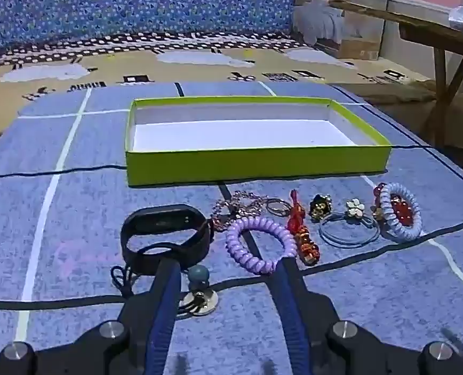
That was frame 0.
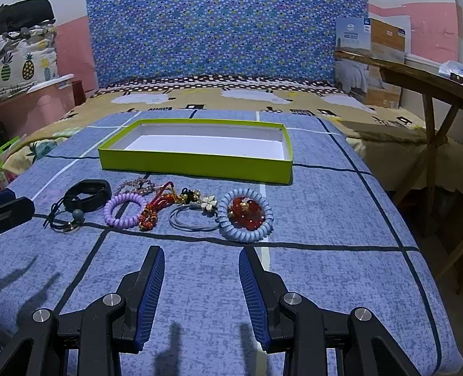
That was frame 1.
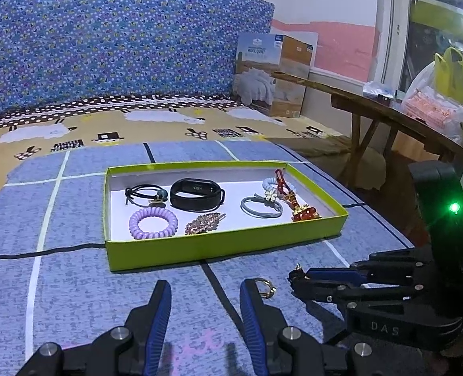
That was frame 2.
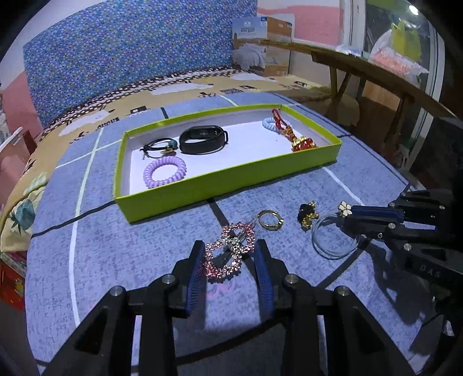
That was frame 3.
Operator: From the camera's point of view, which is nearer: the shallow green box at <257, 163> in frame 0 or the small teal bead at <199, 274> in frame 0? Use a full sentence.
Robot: Checking the shallow green box at <257, 163> in frame 0 against the small teal bead at <199, 274> in frame 0, the one with less depth is the small teal bead.
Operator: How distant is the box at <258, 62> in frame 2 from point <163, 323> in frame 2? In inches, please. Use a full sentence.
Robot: The Euclidean distance from point <163, 323> in frame 2 to the box at <258, 62> in frame 2 measures 60.4 inches.
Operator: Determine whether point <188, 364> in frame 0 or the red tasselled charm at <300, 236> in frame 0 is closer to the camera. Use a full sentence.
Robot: The nearer to the camera, of point <188, 364> in frame 0 and the red tasselled charm at <300, 236> in frame 0, is point <188, 364> in frame 0.
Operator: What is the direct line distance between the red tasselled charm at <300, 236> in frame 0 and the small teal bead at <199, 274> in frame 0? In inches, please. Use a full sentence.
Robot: The distance separating the red tasselled charm at <300, 236> in frame 0 and the small teal bead at <199, 274> in frame 0 is roughly 3.2 inches.
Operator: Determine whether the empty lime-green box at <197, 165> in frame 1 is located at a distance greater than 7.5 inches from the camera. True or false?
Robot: True.
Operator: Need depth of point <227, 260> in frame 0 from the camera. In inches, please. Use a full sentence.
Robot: Measured from the camera, point <227, 260> in frame 0 is 8.7 inches away.
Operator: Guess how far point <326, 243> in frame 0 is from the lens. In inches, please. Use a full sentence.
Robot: Point <326, 243> in frame 0 has a depth from the camera of 9.5 inches.
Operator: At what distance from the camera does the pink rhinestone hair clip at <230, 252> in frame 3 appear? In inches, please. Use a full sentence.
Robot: Seen from the camera, the pink rhinestone hair clip at <230, 252> in frame 3 lies at a depth of 4.9 inches.
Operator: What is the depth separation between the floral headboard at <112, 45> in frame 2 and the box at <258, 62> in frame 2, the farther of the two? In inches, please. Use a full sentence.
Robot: From the viewpoint, the box at <258, 62> in frame 2 is farther than the floral headboard at <112, 45> in frame 2 by approximately 10.5 inches.
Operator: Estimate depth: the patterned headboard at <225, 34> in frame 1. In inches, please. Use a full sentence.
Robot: The distance between the lens and the patterned headboard at <225, 34> in frame 1 is 52.4 inches.
